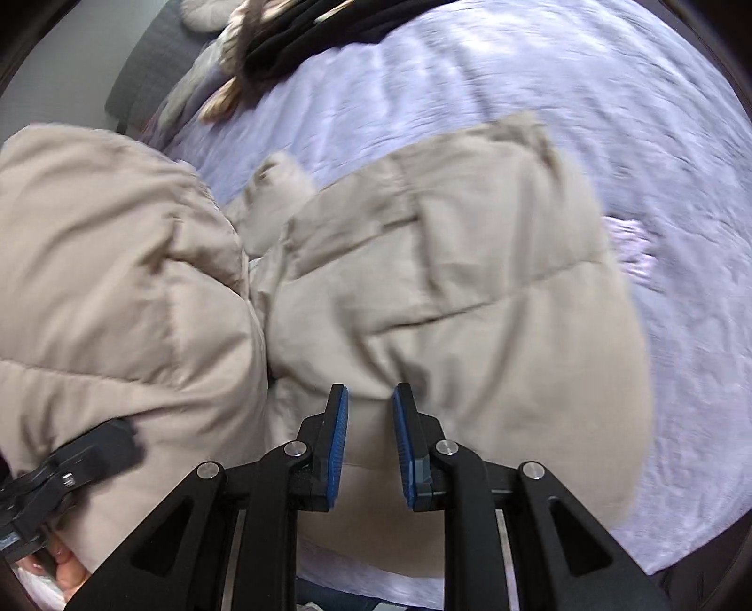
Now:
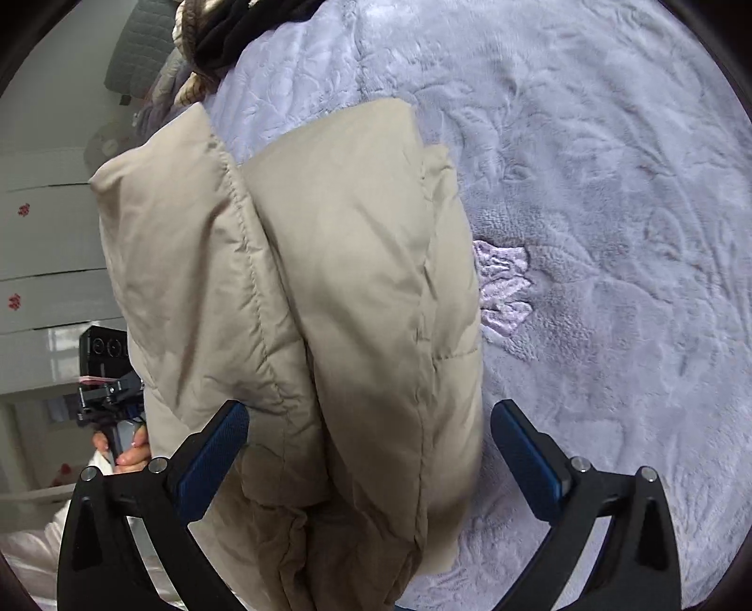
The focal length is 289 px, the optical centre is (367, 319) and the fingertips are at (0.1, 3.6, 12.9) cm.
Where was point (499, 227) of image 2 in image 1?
[621, 206]
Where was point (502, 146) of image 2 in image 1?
[607, 154]
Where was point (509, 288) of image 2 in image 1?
[638, 246]
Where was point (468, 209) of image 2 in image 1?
[597, 194]
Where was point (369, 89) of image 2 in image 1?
[492, 101]
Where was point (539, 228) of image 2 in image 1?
[646, 205]
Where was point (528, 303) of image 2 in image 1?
[653, 255]
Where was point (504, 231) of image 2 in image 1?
[625, 208]
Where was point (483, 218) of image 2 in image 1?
[609, 200]
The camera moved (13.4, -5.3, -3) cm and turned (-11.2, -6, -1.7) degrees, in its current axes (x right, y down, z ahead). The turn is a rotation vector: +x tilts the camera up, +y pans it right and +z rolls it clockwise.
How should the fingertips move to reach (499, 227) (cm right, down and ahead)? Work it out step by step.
Match in image 1: (621, 206)
Lens distortion: too large to triangulate
Estimated depth ≈ 12.2 cm
Right of the camera ≈ 6.3 cm
Down from the camera ≈ -4.4 cm
Offset = (right, down, depth) - fingertips = (6.3, -4.4, 12.2) - (0.1, 3.6, 12.9) = (6.2, -8.0, -0.7) cm
Between the fingers? no
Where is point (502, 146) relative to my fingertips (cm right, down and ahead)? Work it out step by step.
Match in image 1: (607, 154)
Lens distortion: too large to triangulate
Estimated depth ≈ 11.9 cm
Right of the camera ≈ 7.0 cm
Down from the camera ≈ -9.0 cm
Offset = (right, down, depth) - fingertips = (7.0, -9.0, 11.9) - (0.1, 3.6, 12.9) = (6.9, -12.6, -1.0) cm
Between the fingers? no
